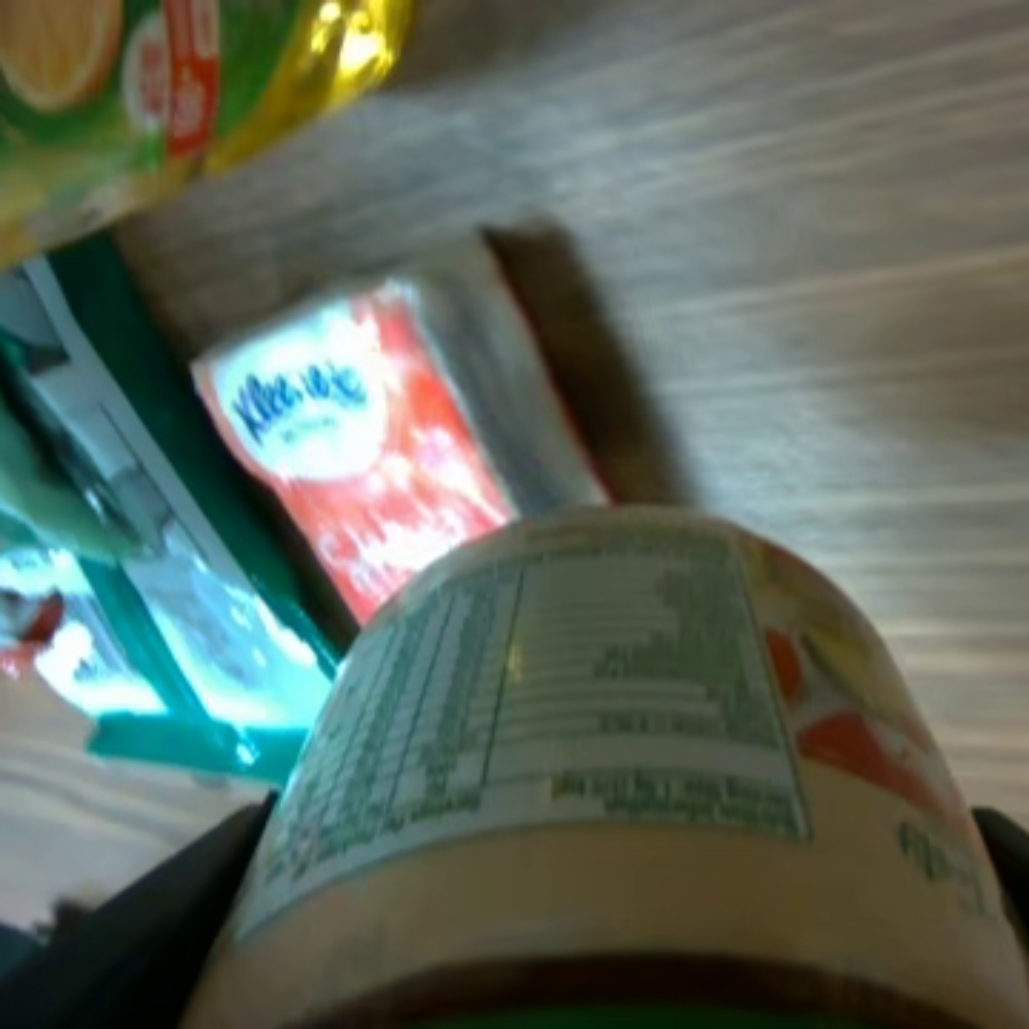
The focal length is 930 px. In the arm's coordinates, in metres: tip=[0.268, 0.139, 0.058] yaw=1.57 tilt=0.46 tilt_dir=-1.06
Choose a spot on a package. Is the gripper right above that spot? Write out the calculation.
Package: at (381, 395)
Where the gripper would land: (806, 480)
Error right in the image ≈ -0.060 m
Error up in the image ≈ 0.015 m
Image right, in the arm's axes = (cos(yaw), sin(yaw)) = (cos(1.57), sin(1.57)) = (0.001, 1.000)
Image up, in the arm's axes = (-sin(yaw), cos(yaw)) = (-1.000, 0.001)
Move = error right × image right + error up × image up = -0.060 × (0.001, 1.000) + 0.015 × (-1.000, 0.001) = (-0.015, -0.060) m
Target = tip + move = (0.268, 0.139) + (-0.015, -0.060) = (0.253, 0.079) m
Distance to move = √((-0.015)² + (-0.060)²) = 0.062 m
Lined up (within 0.02 m)? 0.062 ≥ 0.02, so no
